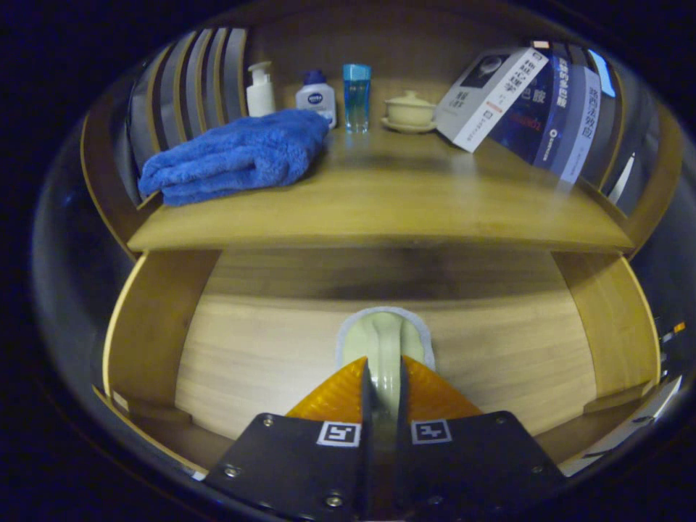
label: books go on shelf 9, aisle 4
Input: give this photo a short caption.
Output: gripper reaching below a tidy wooden shelf
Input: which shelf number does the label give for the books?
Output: the label says the books go on shelf 9.
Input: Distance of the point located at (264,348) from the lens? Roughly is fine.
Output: 0.21 m
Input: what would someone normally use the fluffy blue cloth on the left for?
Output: it looks like a towel, which is normally used for drying or wiping things.
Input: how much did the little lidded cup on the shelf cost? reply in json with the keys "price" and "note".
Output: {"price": null, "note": "can't tell the price from the photo"}
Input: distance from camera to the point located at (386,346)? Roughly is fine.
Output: 0.14 m
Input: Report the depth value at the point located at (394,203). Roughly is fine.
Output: 0.16 m
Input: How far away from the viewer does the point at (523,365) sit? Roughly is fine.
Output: 0.16 m
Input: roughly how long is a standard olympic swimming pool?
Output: an olympic swimming pool is 50 metres long.
